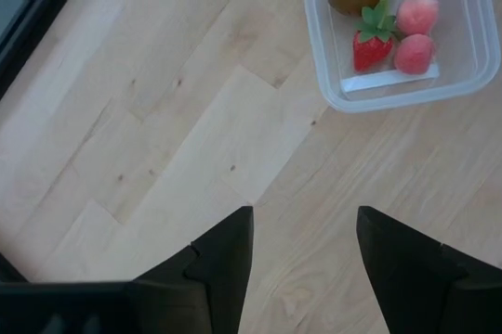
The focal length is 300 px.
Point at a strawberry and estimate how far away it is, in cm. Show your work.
Pixel: (374, 36)
Opposite edges: (354, 35), (392, 35)
Size in the image = 392 - 354 = 38 px
Physical size ~ 2.9 cm
Depth = focal length * physical size / size in the image = 300 * 2.9 / 38 = 22.9 cm
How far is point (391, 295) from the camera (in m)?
0.081
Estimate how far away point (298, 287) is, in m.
0.262
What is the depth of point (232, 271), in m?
0.075
